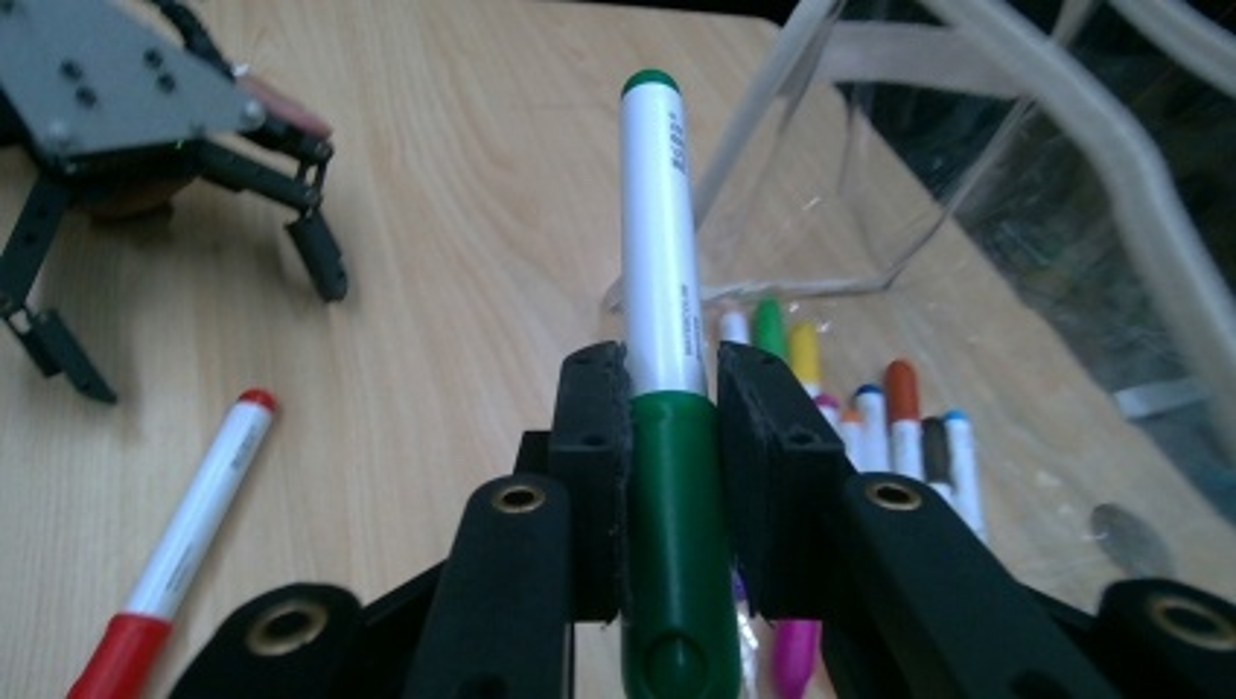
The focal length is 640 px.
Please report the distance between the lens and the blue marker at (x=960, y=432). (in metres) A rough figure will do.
I'd estimate 0.34 m.

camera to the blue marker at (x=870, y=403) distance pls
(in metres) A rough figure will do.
I'd estimate 0.34 m.

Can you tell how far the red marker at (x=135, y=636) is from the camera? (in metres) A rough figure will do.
About 0.19 m from the camera.

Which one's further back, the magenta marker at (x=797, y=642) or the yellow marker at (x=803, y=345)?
The yellow marker, by depth.

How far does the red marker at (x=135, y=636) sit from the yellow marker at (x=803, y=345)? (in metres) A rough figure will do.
I'd say 0.31 m.

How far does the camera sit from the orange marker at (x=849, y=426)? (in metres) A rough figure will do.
It's roughly 0.32 m from the lens.

